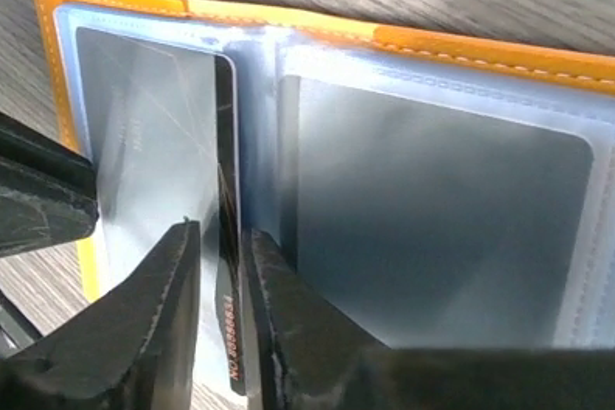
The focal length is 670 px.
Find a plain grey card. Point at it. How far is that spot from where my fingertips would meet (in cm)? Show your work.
Where the fingertips would meet: pixel (213, 241), depth ≈ 14.9 cm
Plain grey card: pixel (430, 205), depth ≈ 12.2 cm
Forward = object depth - fingertip depth = 12.2 - 14.9 = -2.7 cm
Right of the fingertips ≈ 4.0 cm
Down from the fingertips ≈ -0.9 cm
Straight-line distance = √(forward² + right² + down²) = √((-2.7)² + 4.0² + (-0.9)²) = 4.9 cm
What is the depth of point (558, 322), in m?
0.114
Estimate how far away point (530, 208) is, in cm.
11.0
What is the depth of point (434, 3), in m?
0.112
